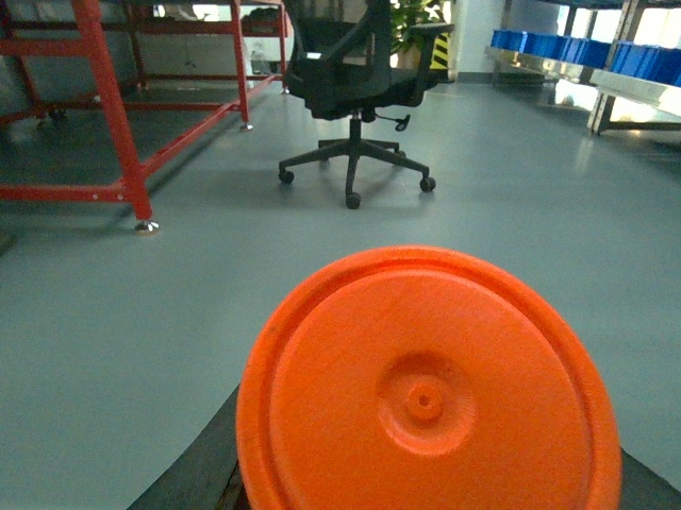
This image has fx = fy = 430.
**Question:** Find the depth of point (x=425, y=80).
(A) 73.9 cm (B) 15.6 cm (C) 33.9 cm (D) 160.7 cm
**Answer:** D

**Question:** Estimate the camera's range to point (x=457, y=458).
(A) 9.8 cm (B) 6.1 cm
**Answer:** B

**Question:** Is point (x=109, y=104) nearer to the point the photo was taken from than point (x=260, y=342)?
(A) Yes (B) No
**Answer:** B

**Question:** In the actual world, point (x=109, y=104) is how far from point (x=260, y=342)?
(A) 78.6 cm (B) 141.6 cm
**Answer:** B

**Question:** Tell me the distance from the viewpoint to point (x=450, y=367).
(A) 29.7 cm (B) 3.0 cm (C) 6.4 cm (D) 13.8 cm
**Answer:** C

**Question:** Let me know the depth of point (x=519, y=358).
(A) 1.4 cm (B) 13.6 cm (C) 2.9 cm (D) 6.3 cm
**Answer:** D

**Question:** what is distance of point (x=654, y=64) to the camera
(A) 101.1 cm (B) 51.0 cm (C) 200.7 cm
**Answer:** C

**Question:** What is the direct line distance between point (x=654, y=64) and point (x=425, y=80)?
(A) 253.4 cm (B) 124.0 cm
**Answer:** B

